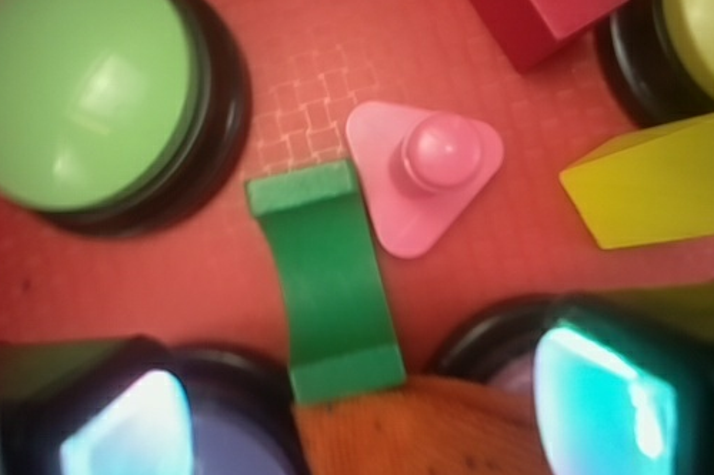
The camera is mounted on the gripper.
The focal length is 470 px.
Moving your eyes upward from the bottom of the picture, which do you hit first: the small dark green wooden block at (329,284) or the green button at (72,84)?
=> The small dark green wooden block.
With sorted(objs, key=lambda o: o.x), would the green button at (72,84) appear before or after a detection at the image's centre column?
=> Before.
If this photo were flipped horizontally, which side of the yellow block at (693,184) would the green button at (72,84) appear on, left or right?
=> Right.
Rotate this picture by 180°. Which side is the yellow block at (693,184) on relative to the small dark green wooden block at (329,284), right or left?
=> Left.
